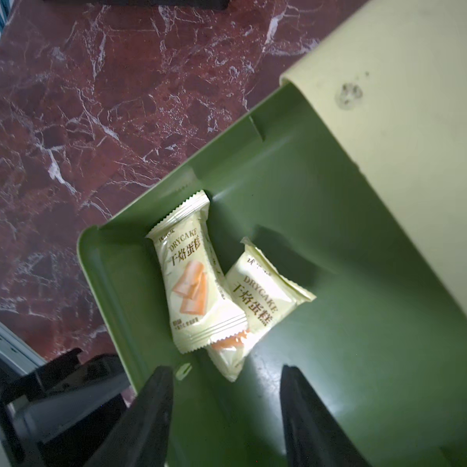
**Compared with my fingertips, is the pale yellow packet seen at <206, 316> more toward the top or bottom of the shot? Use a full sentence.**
The pale yellow packet seen at <206, 316> is closer to the top edge than the fingertips.

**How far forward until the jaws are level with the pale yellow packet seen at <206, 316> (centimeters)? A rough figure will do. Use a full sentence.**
Counting only the direction the gripper points, the pale yellow packet seen at <206, 316> is ahead of the jaw tips by 5 cm.

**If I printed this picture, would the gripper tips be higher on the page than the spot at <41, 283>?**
No.

